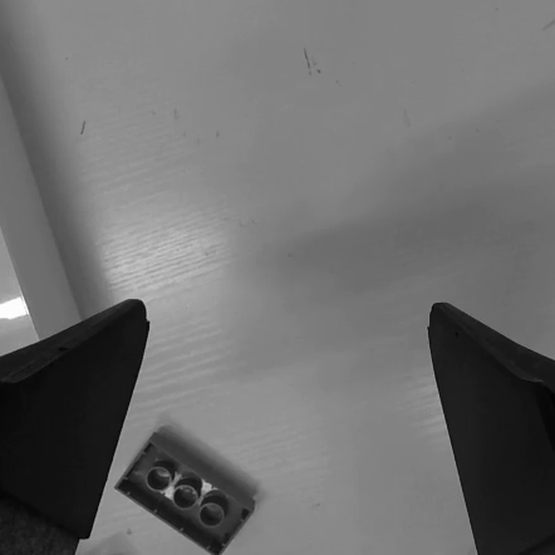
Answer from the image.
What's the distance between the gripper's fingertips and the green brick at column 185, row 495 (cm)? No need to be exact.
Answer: I estimate 16 cm.
